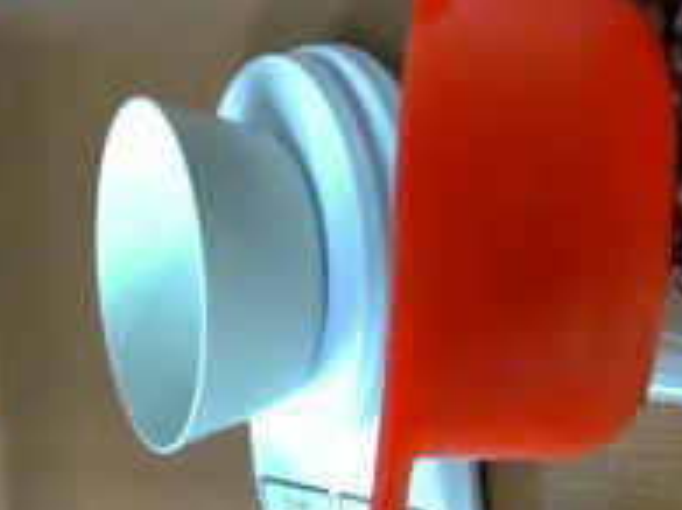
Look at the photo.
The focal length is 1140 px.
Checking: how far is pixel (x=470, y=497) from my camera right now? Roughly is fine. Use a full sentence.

Relative to the camera, pixel (x=470, y=497) sits at a depth of 35 cm.

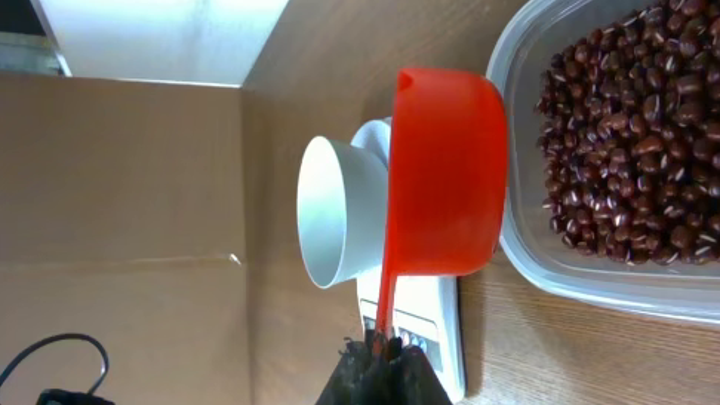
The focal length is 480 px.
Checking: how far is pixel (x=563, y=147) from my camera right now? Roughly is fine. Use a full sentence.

Relative to the camera, pixel (x=563, y=147) sits at a depth of 20 cm.

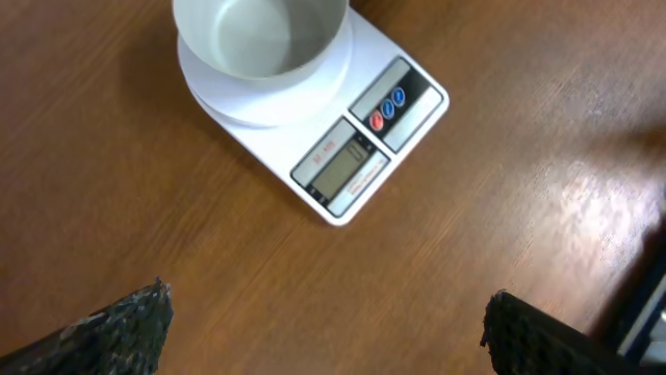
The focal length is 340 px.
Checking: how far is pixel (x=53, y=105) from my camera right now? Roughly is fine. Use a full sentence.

Relative to the camera, pixel (x=53, y=105) sits at a depth of 31 cm.

